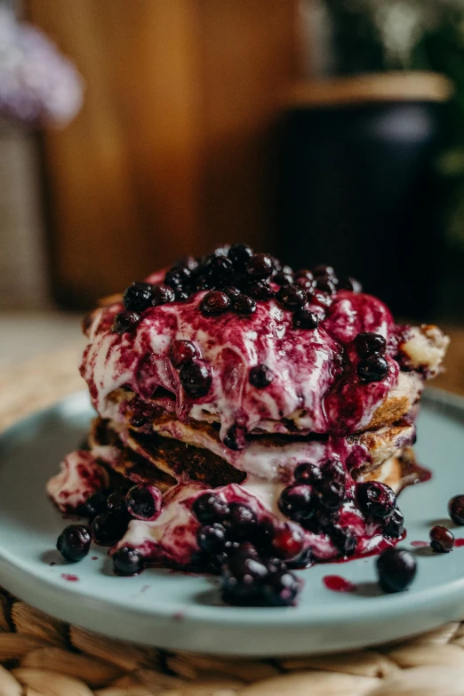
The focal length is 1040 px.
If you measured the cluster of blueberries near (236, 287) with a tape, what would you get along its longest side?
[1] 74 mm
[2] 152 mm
[1]

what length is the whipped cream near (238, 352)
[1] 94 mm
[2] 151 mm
[1]

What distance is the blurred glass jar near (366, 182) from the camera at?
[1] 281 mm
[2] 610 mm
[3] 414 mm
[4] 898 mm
[2]

